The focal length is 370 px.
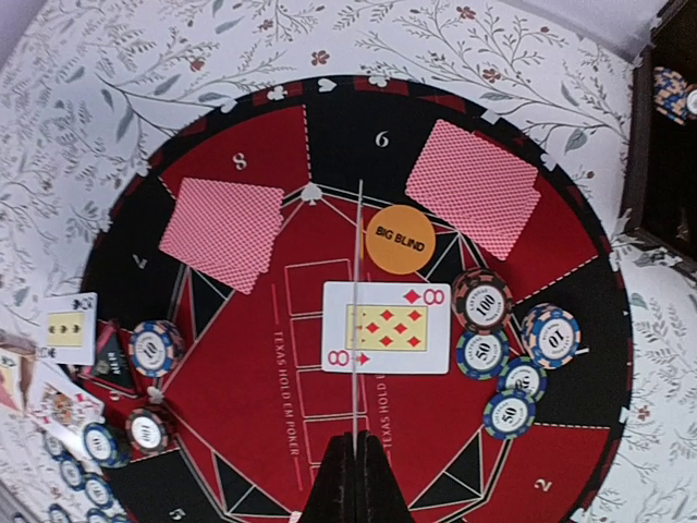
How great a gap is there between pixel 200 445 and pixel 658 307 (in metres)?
0.392

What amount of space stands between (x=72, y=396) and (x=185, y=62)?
0.327 metres

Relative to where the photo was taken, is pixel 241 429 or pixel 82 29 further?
pixel 82 29

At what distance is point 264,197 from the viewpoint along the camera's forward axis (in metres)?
0.268

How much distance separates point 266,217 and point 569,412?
10.78 inches

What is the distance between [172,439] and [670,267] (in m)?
0.440

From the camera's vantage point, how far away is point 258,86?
0.284 meters

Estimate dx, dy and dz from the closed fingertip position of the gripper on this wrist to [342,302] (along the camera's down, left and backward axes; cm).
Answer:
(-2.3, 0.7, -16.1)

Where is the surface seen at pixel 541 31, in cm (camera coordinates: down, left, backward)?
(-21.7, -18.2, -27.5)

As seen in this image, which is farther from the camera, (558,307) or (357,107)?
(357,107)

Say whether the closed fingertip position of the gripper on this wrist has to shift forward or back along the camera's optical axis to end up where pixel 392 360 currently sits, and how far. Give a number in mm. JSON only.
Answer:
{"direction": "forward", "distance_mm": 154}

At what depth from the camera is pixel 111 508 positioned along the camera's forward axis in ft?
0.808

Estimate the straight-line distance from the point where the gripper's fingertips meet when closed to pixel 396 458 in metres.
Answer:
0.174

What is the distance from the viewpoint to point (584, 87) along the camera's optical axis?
26.6 cm

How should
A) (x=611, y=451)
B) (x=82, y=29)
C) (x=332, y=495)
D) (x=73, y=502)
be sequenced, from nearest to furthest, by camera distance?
(x=332, y=495)
(x=611, y=451)
(x=73, y=502)
(x=82, y=29)

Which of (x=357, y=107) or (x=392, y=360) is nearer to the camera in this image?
(x=392, y=360)

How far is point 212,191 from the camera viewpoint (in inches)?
10.70

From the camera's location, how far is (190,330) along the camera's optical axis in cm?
26.0

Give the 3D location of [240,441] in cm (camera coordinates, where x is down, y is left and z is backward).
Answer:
(13.7, 8.3, -24.8)

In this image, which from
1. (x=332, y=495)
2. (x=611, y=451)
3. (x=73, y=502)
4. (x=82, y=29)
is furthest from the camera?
(x=82, y=29)

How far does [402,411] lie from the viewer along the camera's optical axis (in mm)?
243

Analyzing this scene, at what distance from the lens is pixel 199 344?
25.8 cm

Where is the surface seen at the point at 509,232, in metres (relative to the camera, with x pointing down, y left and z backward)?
(-0.019, -0.115, -0.253)

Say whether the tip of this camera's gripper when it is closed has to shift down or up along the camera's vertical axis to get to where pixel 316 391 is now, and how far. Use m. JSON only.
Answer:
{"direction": "down", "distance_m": 0.040}

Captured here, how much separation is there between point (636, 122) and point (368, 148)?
9.75 inches

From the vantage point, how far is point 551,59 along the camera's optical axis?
0.271 metres

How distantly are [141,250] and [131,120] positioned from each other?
12.9 cm
